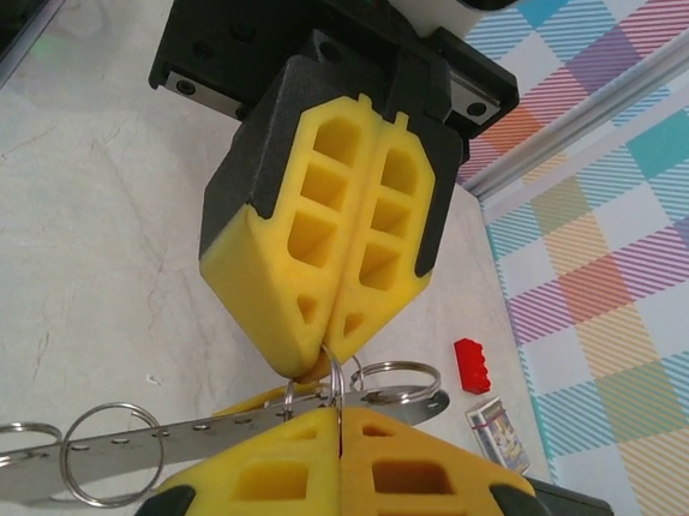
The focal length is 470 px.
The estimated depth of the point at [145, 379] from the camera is 12.6 inches.
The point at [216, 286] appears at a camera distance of 4.5 inches.
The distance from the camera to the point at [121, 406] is 11.5 inches.
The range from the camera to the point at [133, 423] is 11.9 inches.
